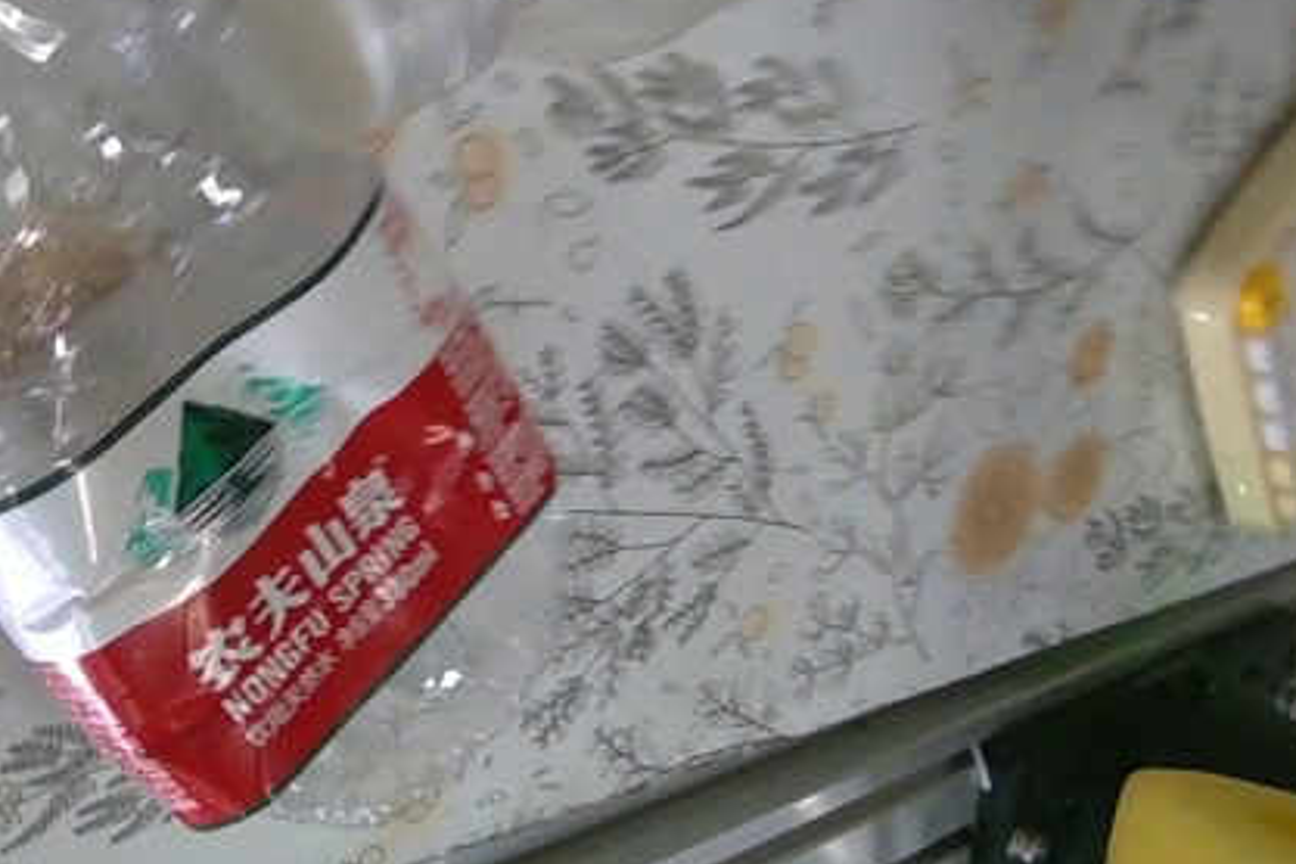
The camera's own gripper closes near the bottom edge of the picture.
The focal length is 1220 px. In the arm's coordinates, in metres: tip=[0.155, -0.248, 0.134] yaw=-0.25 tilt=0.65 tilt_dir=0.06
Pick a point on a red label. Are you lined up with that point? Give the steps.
Red label: at (216, 697)
Spot straight below the gripper: (150, 556)
Gap right in the picture ≈ 0.008 m
Gap up in the picture ≈ -0.024 m
Picture right, in the arm's axes = (cos(yaw), sin(yaw)) = (cos(-0.25), sin(-0.25)) = (0.969, -0.247)
Picture up, in the arm's axes = (-sin(yaw), cos(yaw)) = (0.247, 0.969)
Move = gap right × picture right + gap up × picture up = 0.008 × (0.969, -0.247) + (-0.024) × (0.247, 0.969) = (0.002, -0.025) m
Goal = tip + move = (0.155, -0.248) + (0.002, -0.025) = (0.157, -0.273) m
Distance to move = √(0.002² + (-0.025)²) = 0.025 m
Lined up (within 0.02 m)? 0.025 ≥ 0.02, so no
